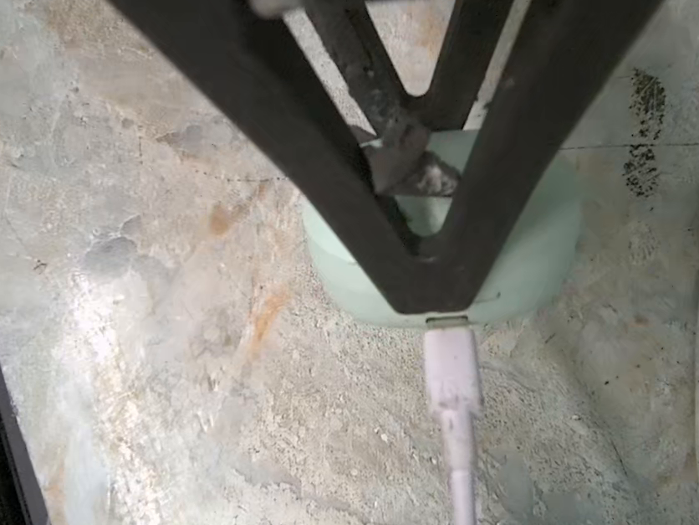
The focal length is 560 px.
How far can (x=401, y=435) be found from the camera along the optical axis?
212 millimetres

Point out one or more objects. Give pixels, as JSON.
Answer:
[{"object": "charging cable", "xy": [451, 371]}]

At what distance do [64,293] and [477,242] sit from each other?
0.192 metres

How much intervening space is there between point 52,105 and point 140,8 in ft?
0.732

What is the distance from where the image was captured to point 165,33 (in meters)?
0.061

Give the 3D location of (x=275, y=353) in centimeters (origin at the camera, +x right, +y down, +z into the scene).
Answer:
(-2.8, 3.3, 22.1)

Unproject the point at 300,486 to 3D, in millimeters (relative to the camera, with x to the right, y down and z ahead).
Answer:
(-17, 76, 210)

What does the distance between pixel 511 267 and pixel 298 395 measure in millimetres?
129

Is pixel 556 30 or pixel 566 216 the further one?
pixel 566 216

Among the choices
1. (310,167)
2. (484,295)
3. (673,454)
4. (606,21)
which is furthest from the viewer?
(673,454)

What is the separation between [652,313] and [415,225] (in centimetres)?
16.4

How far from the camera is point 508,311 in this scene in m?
0.113

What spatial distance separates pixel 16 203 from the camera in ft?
0.785

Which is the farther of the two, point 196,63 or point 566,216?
point 566,216

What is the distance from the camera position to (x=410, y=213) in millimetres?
97

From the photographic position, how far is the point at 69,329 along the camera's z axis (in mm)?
226

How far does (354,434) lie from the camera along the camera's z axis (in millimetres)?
213

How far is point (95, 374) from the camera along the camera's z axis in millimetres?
222
